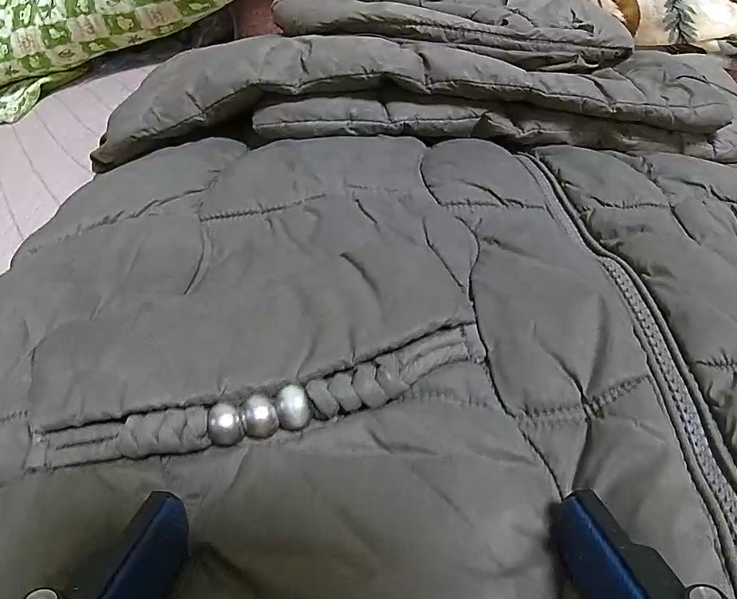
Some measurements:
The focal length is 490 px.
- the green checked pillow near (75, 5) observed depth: 0.440 m.
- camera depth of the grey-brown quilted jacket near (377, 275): 0.155 m.
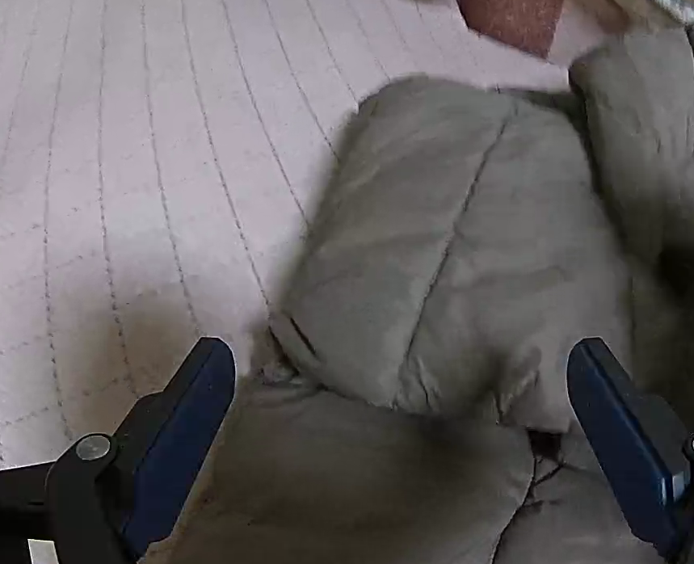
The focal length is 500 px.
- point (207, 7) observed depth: 0.361 m.
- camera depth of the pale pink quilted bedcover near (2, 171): 0.250 m.
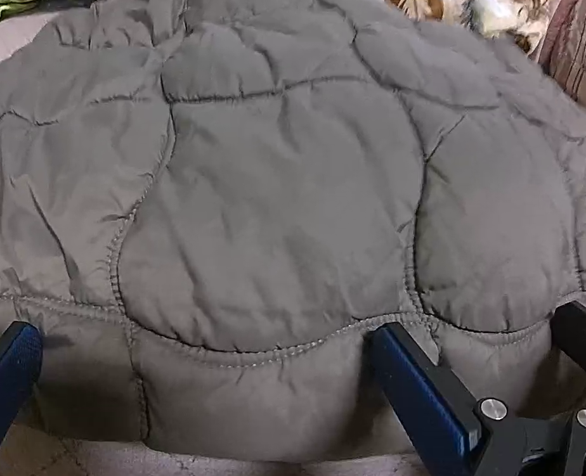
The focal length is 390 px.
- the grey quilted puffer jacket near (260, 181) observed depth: 0.121 m.
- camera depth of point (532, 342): 0.121 m.
